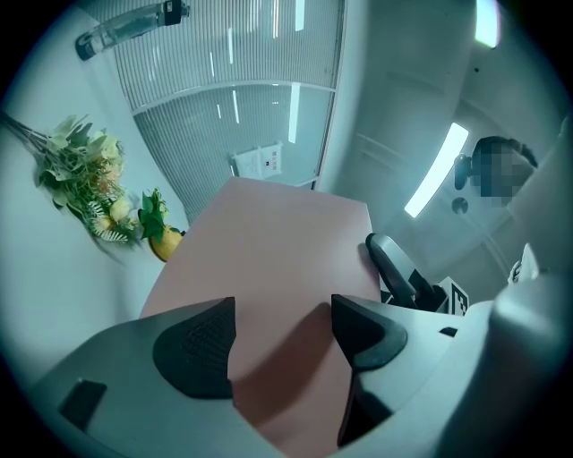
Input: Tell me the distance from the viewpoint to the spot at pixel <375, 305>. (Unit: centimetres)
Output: 5.8 centimetres
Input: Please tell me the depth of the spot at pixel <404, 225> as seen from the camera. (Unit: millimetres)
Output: 1847 millimetres
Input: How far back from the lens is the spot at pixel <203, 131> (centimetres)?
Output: 72.6 centimetres
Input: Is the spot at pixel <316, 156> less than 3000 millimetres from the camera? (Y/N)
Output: Y
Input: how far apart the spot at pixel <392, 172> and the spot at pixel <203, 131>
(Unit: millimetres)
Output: 2279 millimetres
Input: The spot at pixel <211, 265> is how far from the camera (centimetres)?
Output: 10.4 centimetres
